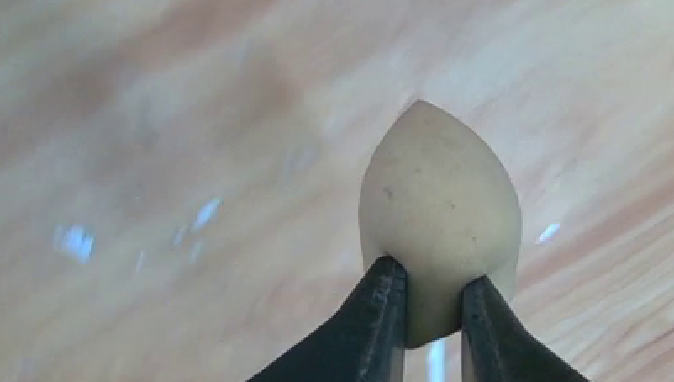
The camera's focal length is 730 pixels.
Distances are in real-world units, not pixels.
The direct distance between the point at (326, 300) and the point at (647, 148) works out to 13.5 centimetres.
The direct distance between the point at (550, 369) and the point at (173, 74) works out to 18.2 centimetres.
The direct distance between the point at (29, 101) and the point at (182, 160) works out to 4.8 centimetres.
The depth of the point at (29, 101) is 23.9 centimetres.
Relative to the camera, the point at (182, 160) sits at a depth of 24.8 centimetres.
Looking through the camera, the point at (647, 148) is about 26.7 centimetres away.
